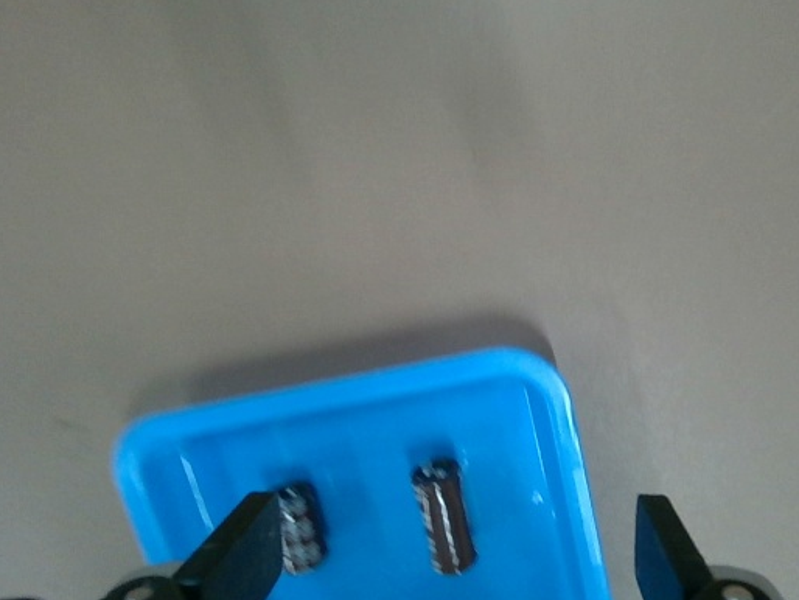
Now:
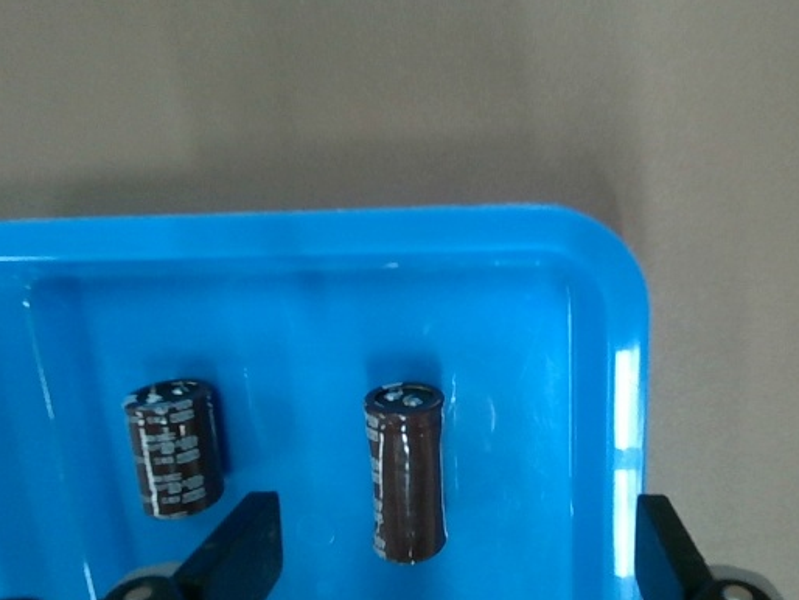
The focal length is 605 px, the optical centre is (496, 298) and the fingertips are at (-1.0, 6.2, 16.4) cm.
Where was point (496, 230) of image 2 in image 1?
[471, 368]
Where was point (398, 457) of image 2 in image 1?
[438, 509]
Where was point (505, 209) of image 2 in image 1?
[472, 354]
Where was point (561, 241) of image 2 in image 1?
[511, 367]
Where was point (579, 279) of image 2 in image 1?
[527, 380]
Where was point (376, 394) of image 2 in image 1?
[416, 470]
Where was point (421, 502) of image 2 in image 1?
[456, 533]
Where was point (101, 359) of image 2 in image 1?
[235, 481]
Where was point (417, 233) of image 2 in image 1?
[423, 378]
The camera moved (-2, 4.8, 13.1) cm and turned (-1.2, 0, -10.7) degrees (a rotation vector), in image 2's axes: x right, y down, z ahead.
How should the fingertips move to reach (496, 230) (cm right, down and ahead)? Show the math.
Same point in image 1: (471, 368)
Lens distortion: small
Corrected for the turn = (471, 368) rotated by (1.2, 0, 10.7) degrees = (460, 349)
Disparity in y = 349 − 230 = 119 px
Pixels from centre = 349 − 298 = 51 px
Depth = (focal length × move down − pixels from centre × move ahead) ÷ disparity = (605 × 4.8 − 51 × 13.1) ÷ 119 = (2904 − 668.1) ÷ 119 = 2235.9 ÷ 119 = 18.8 cm
Right of the camera = (x − centre x) × depth ÷ focal length = (496 − 496) × 18.8 ÷ 605 = 0.0 cm
Down from the camera = (y − centre y) × depth ÷ focal length = (230 − 298) × 18.8 ÷ 605 = -2.1 cm
Offset = (right, down, depth) − fingertips = (0.0, -2.1, 18.8) − (-1.0, 6.2, 16.4) = (1.0, -8.3, 2.4) cm
Between the fingers? no
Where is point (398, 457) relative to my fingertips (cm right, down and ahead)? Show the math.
Same point in image 1: (438, 509)
Lens distortion: small
Corrected for the turn = (438, 509) rotated by (1.2, 0, 10.7) degrees = (402, 481)
Disparity in y = 481 − 457 = 24 px
Pixels from centre = 481 − 298 = 183 px
Depth = (focal length × move down − pixels from centre × move ahead) ÷ disparity = (605 × 4.8 − 183 × 13.1) ÷ 24 = (2904 − 2397.3) ÷ 24 = 506.7 ÷ 24 = 21.1 cm
Right of the camera = (x − centre x) × depth ÷ focal length = (398 − 496) × 21.1 ÷ 605 = -3.4 cm
Down from the camera = (y − centre y) × depth ÷ focal length = (457 − 298) × 21.1 ÷ 605 = 5.5 cm
Offset = (right, down, depth) − fingertips = (-3.4, 5.5, 21.1) − (-1.0, 6.2, 16.4) = (-2.4, -0.7, 4.7) cm
Between the fingers? no
